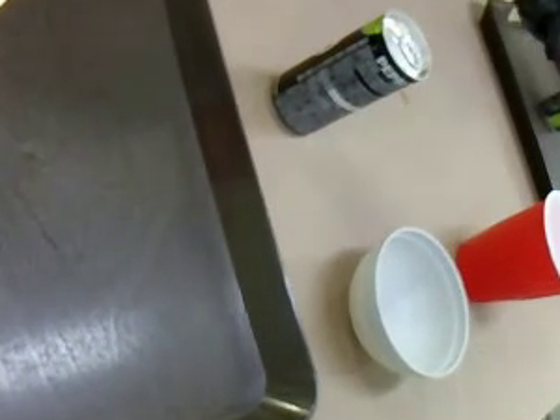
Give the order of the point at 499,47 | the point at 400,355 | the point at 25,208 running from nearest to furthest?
the point at 25,208
the point at 400,355
the point at 499,47

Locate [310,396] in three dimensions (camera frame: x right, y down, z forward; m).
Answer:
(0.018, 0.115, 0.408)

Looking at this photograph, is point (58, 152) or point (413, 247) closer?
point (58, 152)

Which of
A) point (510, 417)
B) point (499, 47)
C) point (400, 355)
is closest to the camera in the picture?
point (400, 355)

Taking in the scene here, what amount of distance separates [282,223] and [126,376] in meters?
0.169

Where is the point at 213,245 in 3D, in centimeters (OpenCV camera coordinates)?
(-4.2, 2.2, 42.8)

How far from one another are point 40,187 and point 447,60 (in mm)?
513

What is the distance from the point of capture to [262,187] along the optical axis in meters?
0.429

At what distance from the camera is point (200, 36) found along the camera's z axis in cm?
44.2

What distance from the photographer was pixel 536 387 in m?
0.663

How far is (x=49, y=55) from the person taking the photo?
38.1cm

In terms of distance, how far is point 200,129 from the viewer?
44.2cm

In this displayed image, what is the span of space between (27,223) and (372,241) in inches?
11.34

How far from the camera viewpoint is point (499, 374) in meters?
0.618

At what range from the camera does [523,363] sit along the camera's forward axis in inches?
25.93

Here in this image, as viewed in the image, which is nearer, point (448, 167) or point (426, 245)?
point (426, 245)

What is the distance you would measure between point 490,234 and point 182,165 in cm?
29.1

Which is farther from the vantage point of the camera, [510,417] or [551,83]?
[551,83]

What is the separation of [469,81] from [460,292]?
0.329 m

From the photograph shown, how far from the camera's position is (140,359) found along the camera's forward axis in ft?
1.205

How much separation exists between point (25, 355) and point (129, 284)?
7.8cm

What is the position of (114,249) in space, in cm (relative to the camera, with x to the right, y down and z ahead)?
(-9.4, 2.1, 37.7)

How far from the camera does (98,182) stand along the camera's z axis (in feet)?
1.254
